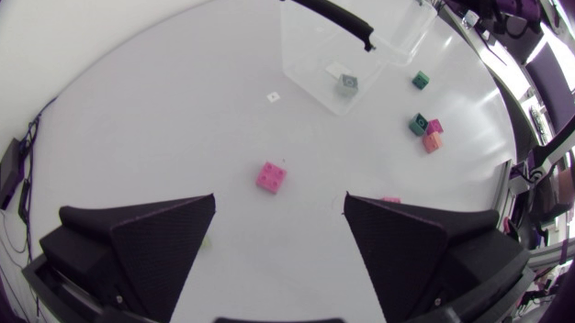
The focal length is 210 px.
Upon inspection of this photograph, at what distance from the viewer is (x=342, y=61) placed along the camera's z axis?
0.246m

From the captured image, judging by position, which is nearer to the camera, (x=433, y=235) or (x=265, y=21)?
(x=433, y=235)

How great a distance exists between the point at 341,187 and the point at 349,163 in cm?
4.1

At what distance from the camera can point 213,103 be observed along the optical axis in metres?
0.313

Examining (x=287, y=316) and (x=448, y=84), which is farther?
(x=448, y=84)

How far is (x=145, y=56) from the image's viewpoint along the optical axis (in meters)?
0.331

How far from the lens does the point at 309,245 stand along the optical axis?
0.265 meters

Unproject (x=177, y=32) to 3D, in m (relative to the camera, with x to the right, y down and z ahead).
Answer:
(-0.250, -0.292, 0.360)

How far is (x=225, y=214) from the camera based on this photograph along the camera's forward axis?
0.264m

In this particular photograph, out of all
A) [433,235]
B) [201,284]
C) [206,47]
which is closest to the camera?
[433,235]

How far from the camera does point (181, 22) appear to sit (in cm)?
37.3

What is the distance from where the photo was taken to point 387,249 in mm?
68

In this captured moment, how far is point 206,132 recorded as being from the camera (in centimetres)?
29.6

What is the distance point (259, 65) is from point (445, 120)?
1.401 feet

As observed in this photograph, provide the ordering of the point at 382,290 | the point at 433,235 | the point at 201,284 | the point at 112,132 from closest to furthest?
the point at 433,235 < the point at 382,290 < the point at 201,284 < the point at 112,132

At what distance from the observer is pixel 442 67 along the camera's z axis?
0.449 m

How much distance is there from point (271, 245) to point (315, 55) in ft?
0.878

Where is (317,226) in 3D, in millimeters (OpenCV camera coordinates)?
(41, 89, 275)

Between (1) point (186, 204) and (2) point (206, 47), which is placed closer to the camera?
(1) point (186, 204)

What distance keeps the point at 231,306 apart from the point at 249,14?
1.890 feet

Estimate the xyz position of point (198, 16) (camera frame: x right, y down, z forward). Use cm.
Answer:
(-21.5, -35.0, 38.4)

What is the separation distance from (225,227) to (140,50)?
0.423m

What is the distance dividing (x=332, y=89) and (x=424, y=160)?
0.223m
